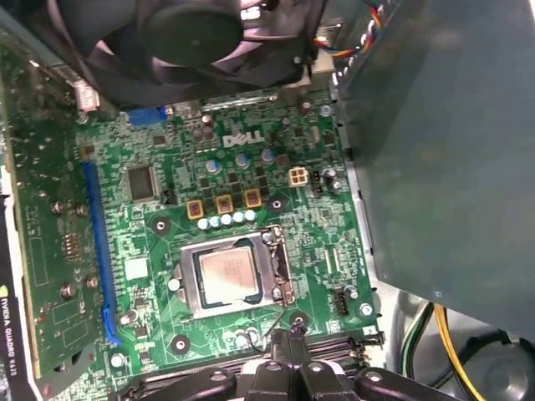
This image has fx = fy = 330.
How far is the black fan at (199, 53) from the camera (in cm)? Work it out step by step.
True size ≈ 9.7 cm
Endpoints: (58, 53), (308, 53)
Apparent size = 308 - 58 = 250 px
Distance from the camera = focal length × true size / apparent size = 330 × 9.7 / 250 = 12.8 cm
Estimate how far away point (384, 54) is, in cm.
15.6
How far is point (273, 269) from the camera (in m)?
0.209
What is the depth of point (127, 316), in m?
0.194
